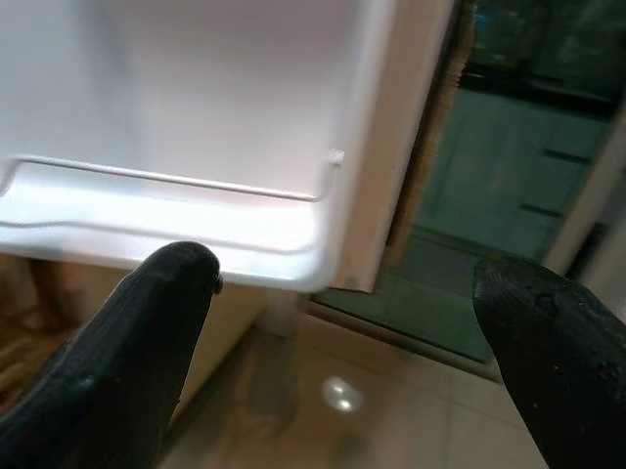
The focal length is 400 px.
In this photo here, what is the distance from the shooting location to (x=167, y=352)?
0.237ft

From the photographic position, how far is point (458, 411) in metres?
0.95

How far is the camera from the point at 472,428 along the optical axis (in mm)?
916

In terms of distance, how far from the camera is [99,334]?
6.2 centimetres

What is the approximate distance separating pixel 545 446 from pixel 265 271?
6.67 inches

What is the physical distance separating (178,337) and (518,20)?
1.13m

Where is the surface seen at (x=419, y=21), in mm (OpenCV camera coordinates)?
(48, -95, 179)

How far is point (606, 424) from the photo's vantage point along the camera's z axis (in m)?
0.06

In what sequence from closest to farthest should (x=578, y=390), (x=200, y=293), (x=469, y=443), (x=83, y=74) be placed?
(x=578, y=390), (x=200, y=293), (x=83, y=74), (x=469, y=443)

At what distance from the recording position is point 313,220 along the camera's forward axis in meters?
0.24

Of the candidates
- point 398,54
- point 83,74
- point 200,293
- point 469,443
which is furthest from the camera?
point 469,443

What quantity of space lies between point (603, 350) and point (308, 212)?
189 millimetres

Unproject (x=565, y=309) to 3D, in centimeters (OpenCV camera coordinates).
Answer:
(4.4, 1.4, 6.9)

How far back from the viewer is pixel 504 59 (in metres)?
0.99

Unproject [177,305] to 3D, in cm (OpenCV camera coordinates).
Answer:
(-2.6, 1.5, 7.6)

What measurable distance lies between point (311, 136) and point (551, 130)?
3.218 feet

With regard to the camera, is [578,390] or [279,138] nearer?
[578,390]

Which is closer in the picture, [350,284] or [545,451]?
[545,451]

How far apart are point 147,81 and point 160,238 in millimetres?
90

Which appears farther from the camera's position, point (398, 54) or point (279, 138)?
point (279, 138)

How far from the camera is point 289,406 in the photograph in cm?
93.0

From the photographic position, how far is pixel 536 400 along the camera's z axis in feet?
0.25

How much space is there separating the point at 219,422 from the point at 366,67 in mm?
891
